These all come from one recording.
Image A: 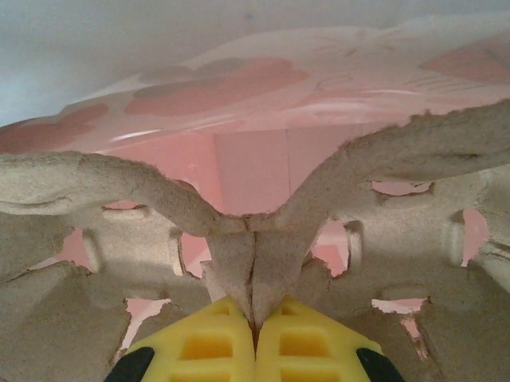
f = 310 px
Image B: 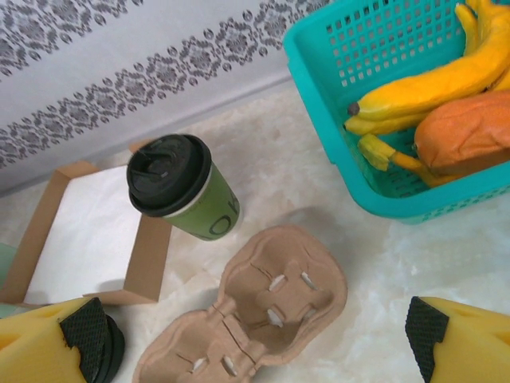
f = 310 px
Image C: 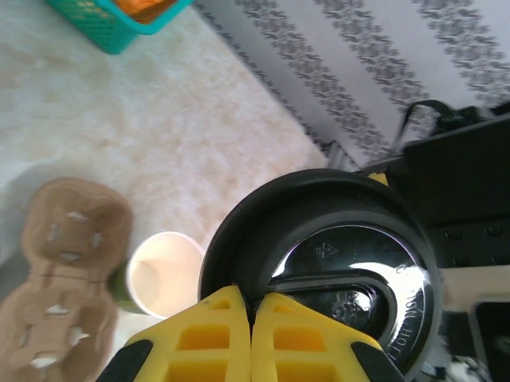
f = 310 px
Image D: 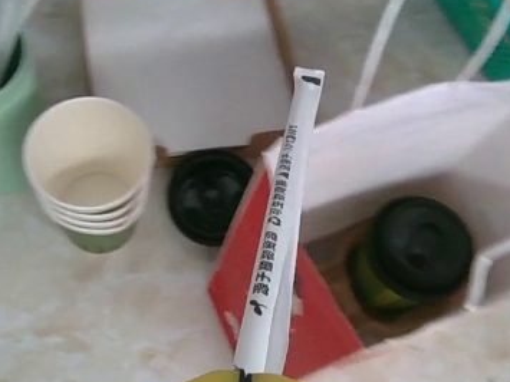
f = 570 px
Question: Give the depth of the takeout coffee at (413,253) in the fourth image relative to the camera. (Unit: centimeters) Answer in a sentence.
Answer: From the look of it, the takeout coffee at (413,253) in the fourth image is 44.7 cm from the camera.

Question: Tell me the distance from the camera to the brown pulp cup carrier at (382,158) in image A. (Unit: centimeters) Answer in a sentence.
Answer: Along the camera's viewing axis, the brown pulp cup carrier at (382,158) in image A is 6.5 cm out.

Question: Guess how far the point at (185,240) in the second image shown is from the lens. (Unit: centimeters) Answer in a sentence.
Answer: Looking through the camera, the point at (185,240) in the second image shown is about 39.3 cm away.

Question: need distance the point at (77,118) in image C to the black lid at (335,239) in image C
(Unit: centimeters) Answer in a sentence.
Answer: Going straight from the point at (77,118) in image C to the black lid at (335,239) in image C covers 43.4 cm.

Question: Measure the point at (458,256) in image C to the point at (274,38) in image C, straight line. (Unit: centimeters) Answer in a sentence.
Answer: The real-world distance between the point at (458,256) in image C and the point at (274,38) in image C is approximately 67.9 cm.

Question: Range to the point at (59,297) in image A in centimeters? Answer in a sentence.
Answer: The point at (59,297) in image A is at a depth of 12.2 cm.

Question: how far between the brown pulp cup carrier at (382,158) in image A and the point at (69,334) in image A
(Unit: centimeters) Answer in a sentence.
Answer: The brown pulp cup carrier at (382,158) in image A and the point at (69,334) in image A sit about 12.7 cm from each other.

